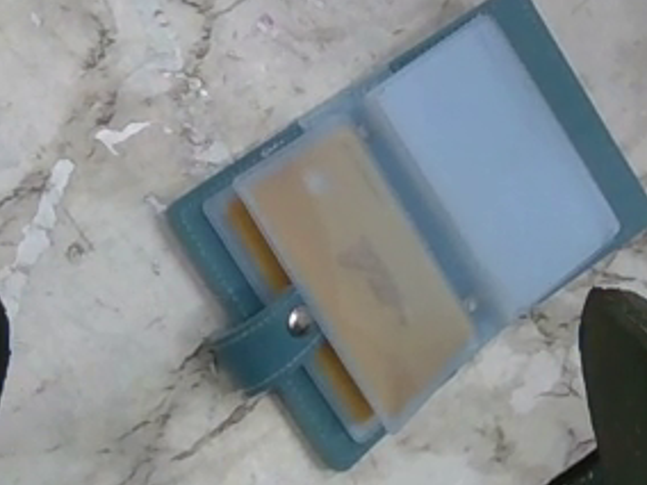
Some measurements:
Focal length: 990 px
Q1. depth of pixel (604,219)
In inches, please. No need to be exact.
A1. 14 inches

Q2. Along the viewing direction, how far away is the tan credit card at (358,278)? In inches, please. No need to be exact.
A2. 13 inches

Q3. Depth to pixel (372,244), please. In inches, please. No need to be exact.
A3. 13 inches

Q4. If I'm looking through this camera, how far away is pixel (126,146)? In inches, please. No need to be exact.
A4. 12 inches

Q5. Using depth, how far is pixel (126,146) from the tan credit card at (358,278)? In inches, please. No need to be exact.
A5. 3 inches

